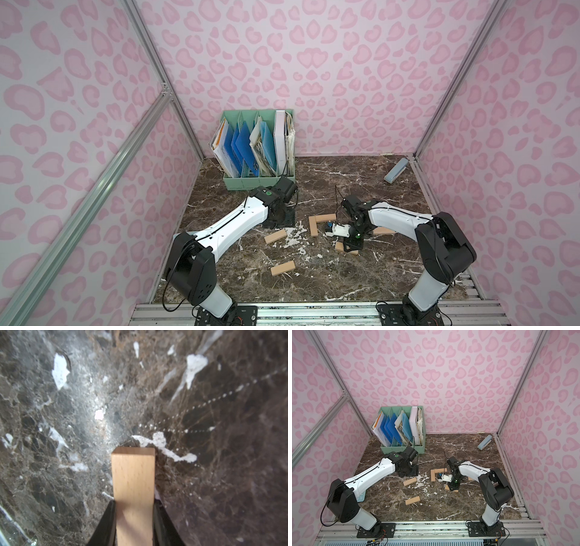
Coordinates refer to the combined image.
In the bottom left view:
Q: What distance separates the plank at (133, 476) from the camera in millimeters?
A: 79 mm.
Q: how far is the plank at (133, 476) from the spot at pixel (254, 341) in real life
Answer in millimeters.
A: 97 mm.
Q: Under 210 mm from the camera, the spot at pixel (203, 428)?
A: Yes.
